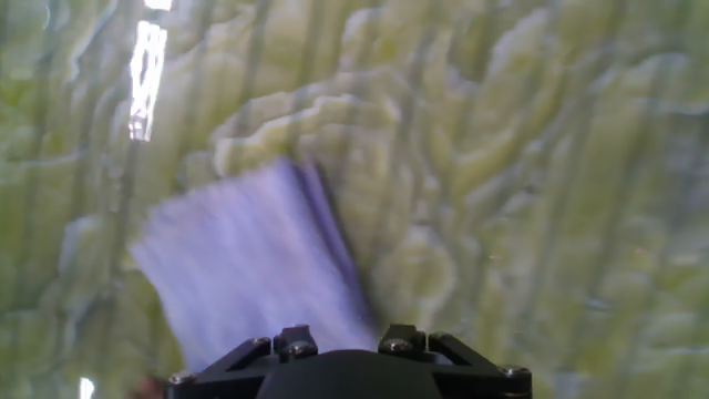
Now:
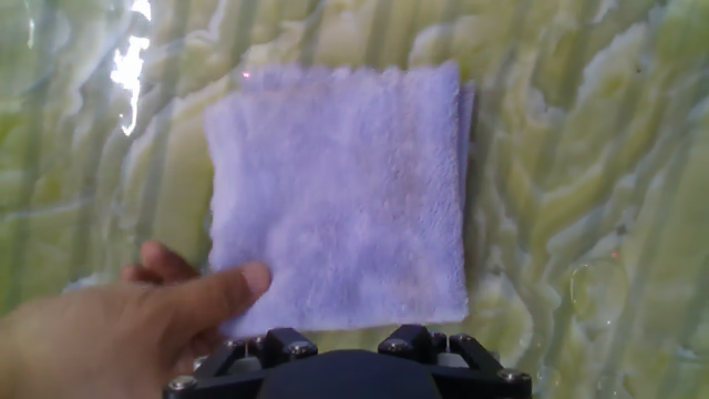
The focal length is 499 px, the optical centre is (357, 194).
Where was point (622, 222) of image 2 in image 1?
[530, 182]
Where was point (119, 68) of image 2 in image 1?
[107, 43]
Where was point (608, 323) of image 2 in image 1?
[522, 271]
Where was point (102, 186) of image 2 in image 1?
[94, 142]
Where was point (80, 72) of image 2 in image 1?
[77, 46]
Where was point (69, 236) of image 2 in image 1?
[68, 183]
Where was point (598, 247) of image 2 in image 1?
[509, 204]
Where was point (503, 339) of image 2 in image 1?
[429, 282]
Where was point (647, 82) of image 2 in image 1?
[552, 58]
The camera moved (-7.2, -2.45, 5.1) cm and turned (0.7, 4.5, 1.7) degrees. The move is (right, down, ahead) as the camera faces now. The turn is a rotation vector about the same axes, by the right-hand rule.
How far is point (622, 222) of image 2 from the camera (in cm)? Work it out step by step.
Same point in image 1: (530, 182)
Lens distortion: small
With the camera's turn undone = (530, 182) rotated by (-0.7, -4.5, -1.7) degrees = (487, 184)
Parallax in x = 487 − 622 = -135 px
Pixels from centre = 487 − 357 = 130 px
Depth = (focal length × move right − pixels from centre × move ahead) ÷ parallax = (499 × (-7.2) − 130 × 5.1) ÷ (-135) = (-3592.8 − 663) ÷ (-135) = -4255.8 ÷ (-135) = 31.5 cm
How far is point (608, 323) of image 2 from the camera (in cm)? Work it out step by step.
Same point in image 1: (522, 271)
Lens distortion: small
With the camera's turn undone = (522, 271) rotated by (-0.7, -4.5, -1.7) degrees = (482, 271)
Parallax in x = 482 − 608 = -126 px
Pixels from centre = 482 − 357 = 125 px
Depth = (focal length × move right − pixels from centre × move ahead) ÷ parallax = (499 × (-7.2) − 125 × 5.1) ÷ (-126) = (-3592.8 − 637.5) ÷ (-126) = -4230.3 ÷ (-126) = 33.6 cm
